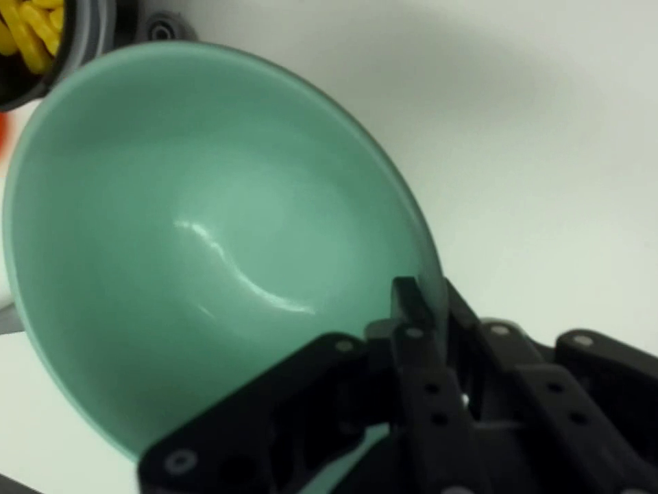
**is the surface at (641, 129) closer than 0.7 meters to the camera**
yes

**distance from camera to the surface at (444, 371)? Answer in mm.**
103 millimeters

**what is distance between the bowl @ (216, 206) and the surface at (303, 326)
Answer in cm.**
6.3 centimeters

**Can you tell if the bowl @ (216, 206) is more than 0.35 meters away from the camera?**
no

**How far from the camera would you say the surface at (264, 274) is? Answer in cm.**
21.9 centimeters

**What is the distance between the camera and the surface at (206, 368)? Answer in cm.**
21.8 centimeters

